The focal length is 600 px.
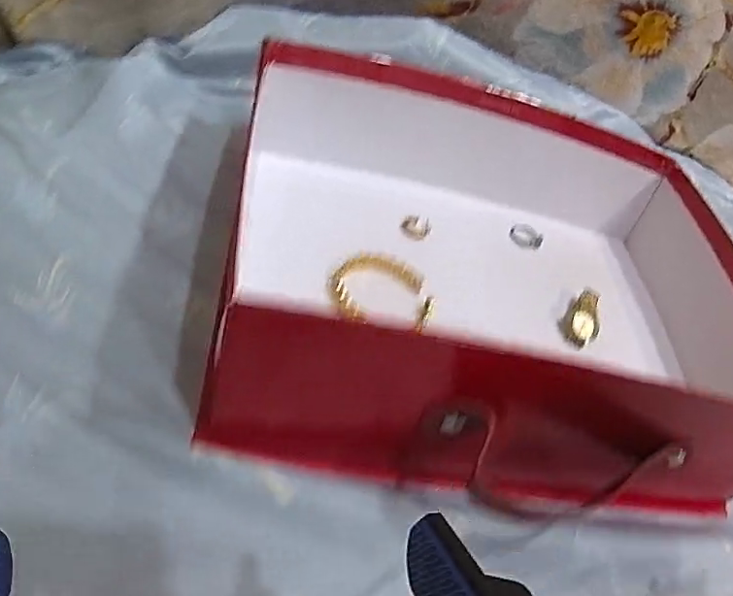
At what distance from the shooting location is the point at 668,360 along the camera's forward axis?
39.3cm

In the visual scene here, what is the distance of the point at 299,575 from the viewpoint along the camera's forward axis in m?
0.212

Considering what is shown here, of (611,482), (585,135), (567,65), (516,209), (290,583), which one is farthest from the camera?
(567,65)

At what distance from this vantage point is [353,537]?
22.7 cm

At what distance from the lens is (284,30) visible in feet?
1.449

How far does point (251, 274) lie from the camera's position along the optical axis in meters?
0.325

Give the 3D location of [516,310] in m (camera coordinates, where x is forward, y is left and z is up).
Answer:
(0.373, -0.096, -0.006)

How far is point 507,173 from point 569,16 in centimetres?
19.1

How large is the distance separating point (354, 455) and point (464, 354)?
2.85 inches

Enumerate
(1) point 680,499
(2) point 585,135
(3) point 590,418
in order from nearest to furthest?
(3) point 590,418
(1) point 680,499
(2) point 585,135

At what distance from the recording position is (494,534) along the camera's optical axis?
241mm

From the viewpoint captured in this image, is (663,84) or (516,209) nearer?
(516,209)

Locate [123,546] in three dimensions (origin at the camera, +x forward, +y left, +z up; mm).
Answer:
(198, 89, -94)

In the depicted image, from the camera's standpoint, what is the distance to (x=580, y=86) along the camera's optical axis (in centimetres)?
54.1

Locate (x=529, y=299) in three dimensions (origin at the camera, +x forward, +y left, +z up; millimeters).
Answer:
(385, -108, 1)

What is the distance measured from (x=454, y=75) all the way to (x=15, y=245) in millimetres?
351

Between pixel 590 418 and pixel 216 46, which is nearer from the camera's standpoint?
pixel 590 418

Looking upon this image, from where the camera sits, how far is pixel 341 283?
33.7 cm

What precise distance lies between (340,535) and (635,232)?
37.3cm

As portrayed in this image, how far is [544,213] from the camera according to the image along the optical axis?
0.461 m

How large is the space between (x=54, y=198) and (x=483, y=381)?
0.877 feet

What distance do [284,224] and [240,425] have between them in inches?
6.35

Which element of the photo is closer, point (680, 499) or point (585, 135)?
point (680, 499)
